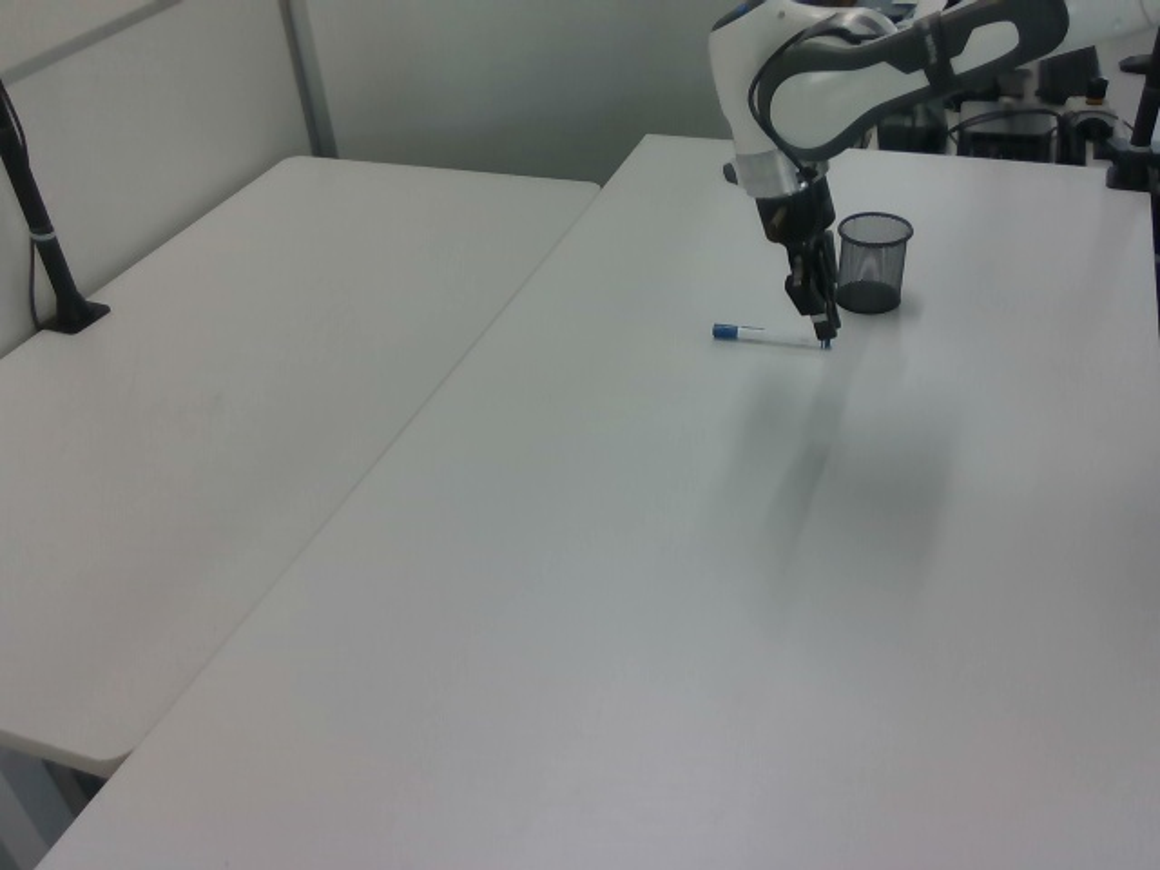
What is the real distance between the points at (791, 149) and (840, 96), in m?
0.07
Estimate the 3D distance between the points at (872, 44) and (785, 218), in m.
0.23
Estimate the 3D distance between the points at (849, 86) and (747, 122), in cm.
16.2
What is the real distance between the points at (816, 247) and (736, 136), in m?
0.15
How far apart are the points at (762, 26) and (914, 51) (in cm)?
17.9
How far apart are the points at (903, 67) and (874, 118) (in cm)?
4.9
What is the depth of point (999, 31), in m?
0.87
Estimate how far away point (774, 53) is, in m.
1.04
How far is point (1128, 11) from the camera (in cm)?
85.8
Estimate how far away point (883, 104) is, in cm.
93.1
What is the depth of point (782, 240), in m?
1.14
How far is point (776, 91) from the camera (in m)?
0.96
